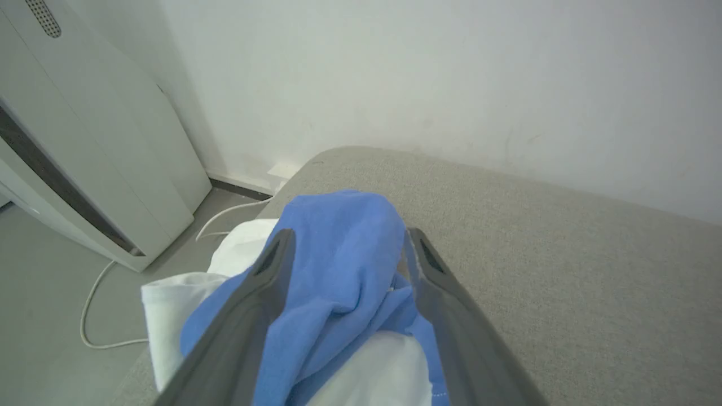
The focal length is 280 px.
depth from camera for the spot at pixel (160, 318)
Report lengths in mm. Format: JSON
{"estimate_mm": 140}
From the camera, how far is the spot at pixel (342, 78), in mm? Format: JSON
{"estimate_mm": 530}
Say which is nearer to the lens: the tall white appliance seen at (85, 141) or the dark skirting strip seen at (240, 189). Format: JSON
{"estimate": "tall white appliance"}
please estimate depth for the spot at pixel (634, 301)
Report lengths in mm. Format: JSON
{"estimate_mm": 241}
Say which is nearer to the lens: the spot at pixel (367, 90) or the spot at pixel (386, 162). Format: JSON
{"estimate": "spot at pixel (386, 162)"}
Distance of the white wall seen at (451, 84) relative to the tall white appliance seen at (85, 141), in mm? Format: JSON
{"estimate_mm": 684}
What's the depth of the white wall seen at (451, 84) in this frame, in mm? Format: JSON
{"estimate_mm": 456}
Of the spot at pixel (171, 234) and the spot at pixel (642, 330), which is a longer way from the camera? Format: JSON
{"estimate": "spot at pixel (171, 234)"}
